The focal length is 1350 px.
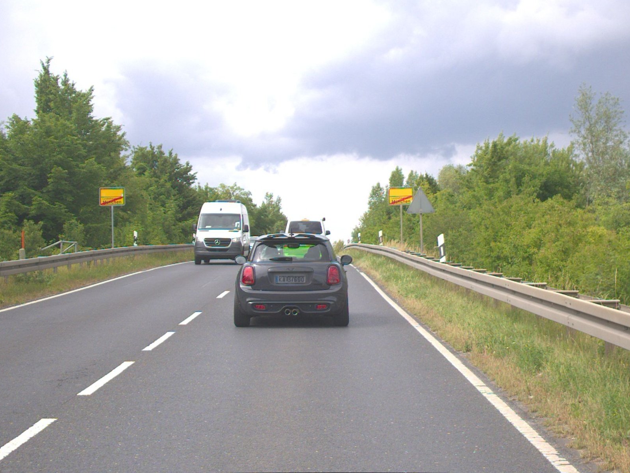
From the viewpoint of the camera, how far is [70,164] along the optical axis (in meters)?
56.6

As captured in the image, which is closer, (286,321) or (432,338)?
(432,338)

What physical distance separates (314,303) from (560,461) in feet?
35.8

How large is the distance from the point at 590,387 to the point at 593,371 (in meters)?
1.13

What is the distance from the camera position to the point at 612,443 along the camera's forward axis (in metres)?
8.76

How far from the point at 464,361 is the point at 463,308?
6.77 meters

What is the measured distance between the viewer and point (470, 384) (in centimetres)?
1289

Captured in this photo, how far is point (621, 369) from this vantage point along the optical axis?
1208 centimetres

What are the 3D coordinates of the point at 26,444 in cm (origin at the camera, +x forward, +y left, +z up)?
(940, 200, -143)

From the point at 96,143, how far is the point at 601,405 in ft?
166

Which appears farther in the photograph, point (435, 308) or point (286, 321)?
point (435, 308)

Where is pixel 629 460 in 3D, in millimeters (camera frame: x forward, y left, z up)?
(8278, -1936, -1364)

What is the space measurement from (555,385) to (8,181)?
49094 millimetres

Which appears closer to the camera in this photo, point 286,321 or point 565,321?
point 565,321

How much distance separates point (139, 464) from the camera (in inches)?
339

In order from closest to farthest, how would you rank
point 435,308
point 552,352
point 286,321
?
point 552,352, point 286,321, point 435,308

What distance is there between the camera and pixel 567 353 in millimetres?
13604

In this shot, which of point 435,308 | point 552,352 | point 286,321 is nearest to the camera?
point 552,352

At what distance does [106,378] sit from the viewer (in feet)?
44.8

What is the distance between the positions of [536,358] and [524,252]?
1418cm

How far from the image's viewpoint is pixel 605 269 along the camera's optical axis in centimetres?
2254

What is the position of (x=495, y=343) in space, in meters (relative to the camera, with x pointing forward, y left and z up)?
(15.83, -2.12, -1.24)

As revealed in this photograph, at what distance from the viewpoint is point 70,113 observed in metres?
63.3
